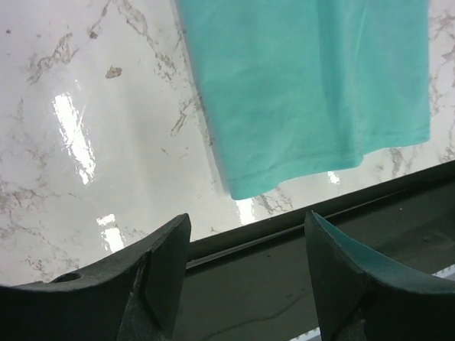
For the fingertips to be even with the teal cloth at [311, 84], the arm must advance 14 cm.
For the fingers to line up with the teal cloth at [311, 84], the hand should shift 5 cm right.
